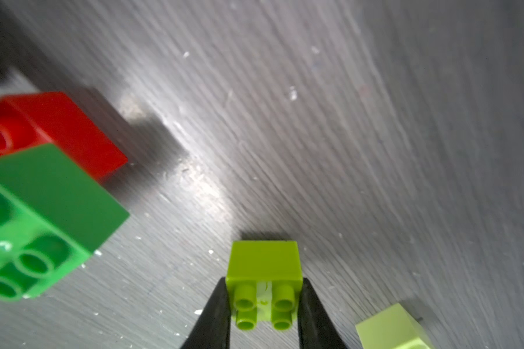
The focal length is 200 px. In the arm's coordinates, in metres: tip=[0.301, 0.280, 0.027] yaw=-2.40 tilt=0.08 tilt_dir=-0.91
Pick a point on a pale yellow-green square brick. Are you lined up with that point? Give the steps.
Pale yellow-green square brick: at (391, 330)
Where the gripper would land: (271, 287)
Offset right in the picture: about 0.072 m
Offset up in the picture: about -0.039 m
Picture right, in the arm's axes = (cos(yaw), sin(yaw)) = (cos(-2.40), sin(-2.40)) = (-0.737, -0.675)
Picture up, in the arm's axes = (-sin(yaw), cos(yaw)) = (0.675, -0.737)
Move = offset right * picture right + offset up * picture up = 0.072 * (-0.737, -0.675) + (-0.039) * (0.675, -0.737) = (-0.079, -0.020) m
New position = tip + move = (0.301, 0.280) + (-0.079, -0.020) = (0.222, 0.260) m
Distance to move = sqrt((-0.079)^2 + (-0.020)^2) = 0.081 m
Lined up (within 0.02 m)? 0.081 >= 0.02, so no
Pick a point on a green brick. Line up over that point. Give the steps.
Green brick: at (61, 215)
Where the gripper would land: (271, 287)
Offset right in the picture: about -0.060 m
Offset up in the picture: about 0.051 m
Picture right, in the arm's axes = (cos(yaw), sin(yaw)) = (cos(-2.40), sin(-2.40)) = (-0.737, -0.675)
Picture up, in the arm's axes = (-sin(yaw), cos(yaw)) = (0.675, -0.737)
Move = offset right * picture right + offset up * picture up = -0.060 * (-0.737, -0.675) + 0.051 * (0.675, -0.737) = (0.079, 0.003) m
New position = tip + move = (0.301, 0.280) + (0.079, 0.003) = (0.380, 0.283) m
Distance to move = sqrt(0.079^2 + 0.003^2) = 0.079 m
Lined up to begin with (within 0.02 m)? 0.079 >= 0.02, so no
